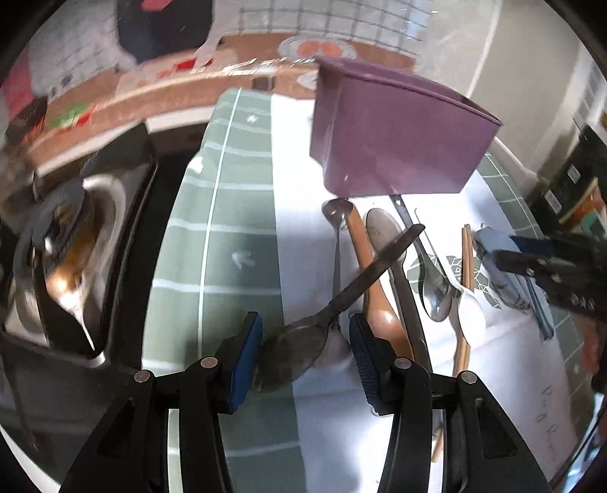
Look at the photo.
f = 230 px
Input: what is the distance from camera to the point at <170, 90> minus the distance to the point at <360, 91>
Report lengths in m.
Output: 0.131 meters
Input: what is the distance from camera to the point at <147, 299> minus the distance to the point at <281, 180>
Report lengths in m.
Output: -0.074 meters
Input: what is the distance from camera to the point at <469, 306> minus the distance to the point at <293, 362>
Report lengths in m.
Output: 0.021 meters
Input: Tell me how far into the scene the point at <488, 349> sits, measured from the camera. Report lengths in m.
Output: 0.129 meters
